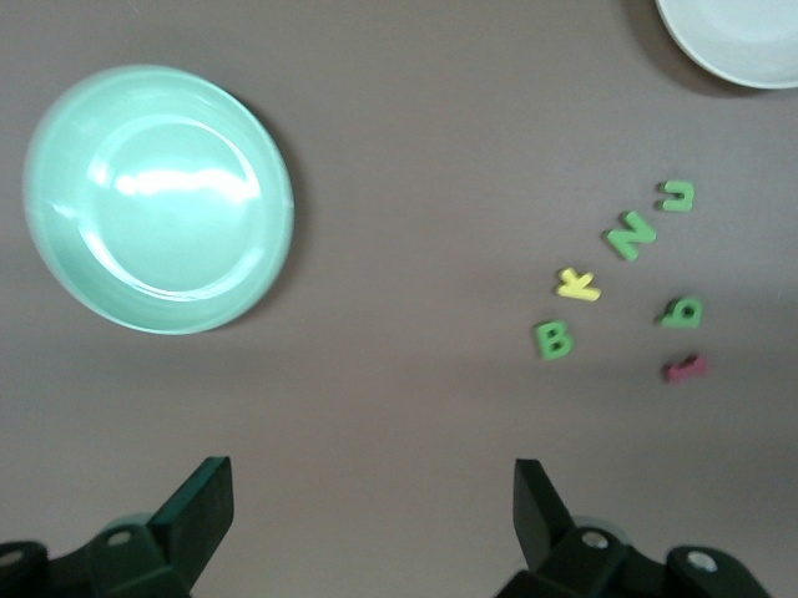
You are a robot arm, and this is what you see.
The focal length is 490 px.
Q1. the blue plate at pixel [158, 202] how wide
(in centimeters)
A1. 20.3 cm.

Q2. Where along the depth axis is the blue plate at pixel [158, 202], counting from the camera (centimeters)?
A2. 38.5 cm.

